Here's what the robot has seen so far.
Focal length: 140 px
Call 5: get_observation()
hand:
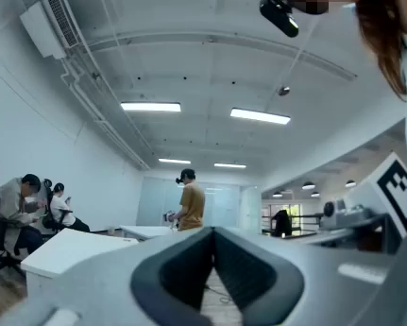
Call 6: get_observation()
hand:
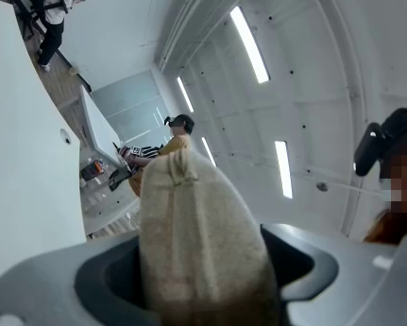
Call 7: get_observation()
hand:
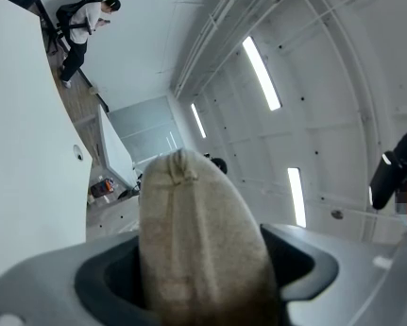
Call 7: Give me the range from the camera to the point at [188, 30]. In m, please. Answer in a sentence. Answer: The distance between the lens and the point at [188, 30] is 2.38 meters.
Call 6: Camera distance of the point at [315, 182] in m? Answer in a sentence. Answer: The point at [315, 182] has a depth from the camera of 2.55 meters.
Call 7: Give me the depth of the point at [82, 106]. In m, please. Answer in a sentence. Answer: Seen from the camera, the point at [82, 106] lies at a depth of 2.11 meters.
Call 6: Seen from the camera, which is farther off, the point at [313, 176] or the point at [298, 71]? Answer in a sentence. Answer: Measured from the camera, the farther of the point at [313, 176] and the point at [298, 71] is the point at [313, 176].
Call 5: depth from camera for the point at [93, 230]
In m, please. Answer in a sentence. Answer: The distance between the lens and the point at [93, 230] is 3.05 meters.
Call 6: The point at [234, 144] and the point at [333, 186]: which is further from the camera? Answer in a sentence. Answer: Given the point at [234, 144] and the point at [333, 186], the farther one from the lens is the point at [234, 144].
